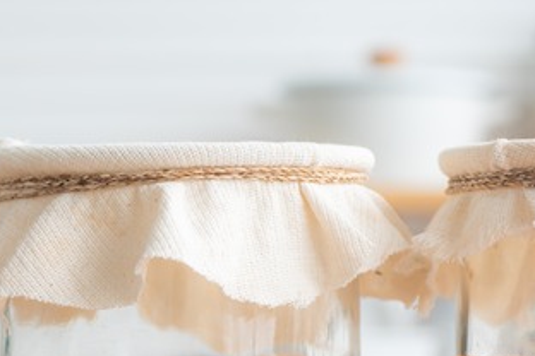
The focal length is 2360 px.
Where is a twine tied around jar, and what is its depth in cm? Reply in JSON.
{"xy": [153, 177], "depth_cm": 91.6}
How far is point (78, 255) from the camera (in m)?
0.913
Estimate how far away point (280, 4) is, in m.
2.854
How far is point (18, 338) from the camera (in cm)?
96.3
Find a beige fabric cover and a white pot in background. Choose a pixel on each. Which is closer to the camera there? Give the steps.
Beige fabric cover: pixel (177, 226), depth ~ 89.8 cm
White pot in background: pixel (396, 117), depth ~ 246.6 cm
Compare the depths: 89.8 < 246.6
Closer to the camera: beige fabric cover
